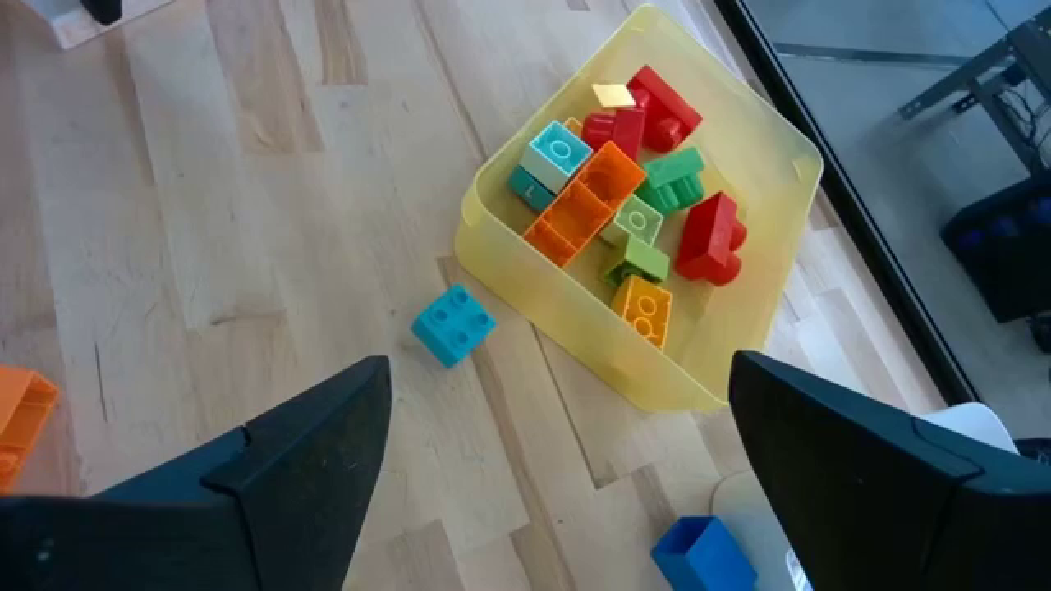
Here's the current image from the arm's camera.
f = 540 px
If the picture were mirrored top-to-bottom, would the teal block seen at x=527, y=187 then sit nearer the bottom edge than the blue block seen at x=454, y=325?
Answer:
Yes.
If we keep only the pixel columns to the right of the blue block seen at x=454, y=325's center, is the green block seen at x=636, y=260's center kept?
Answer:
Yes.
If the image were flipped top-to-bottom, would the blue block seen at x=454, y=325 lie to the left or right of the green block seen at x=636, y=260?
Answer:
Left.
